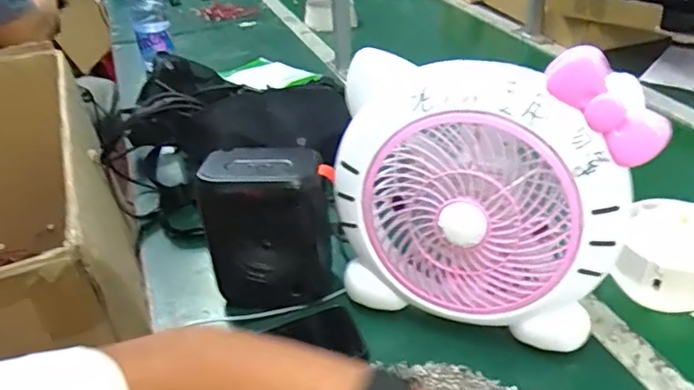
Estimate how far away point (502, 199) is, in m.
0.464
